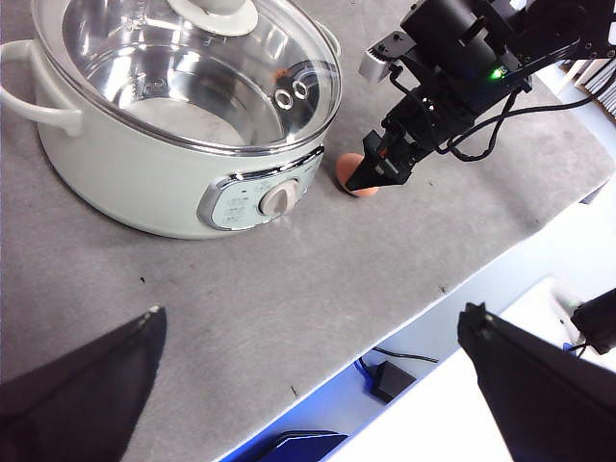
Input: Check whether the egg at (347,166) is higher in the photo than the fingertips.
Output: Yes.
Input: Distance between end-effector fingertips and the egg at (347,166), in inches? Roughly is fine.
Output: 16 inches.
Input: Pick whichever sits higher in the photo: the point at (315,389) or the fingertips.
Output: The fingertips.
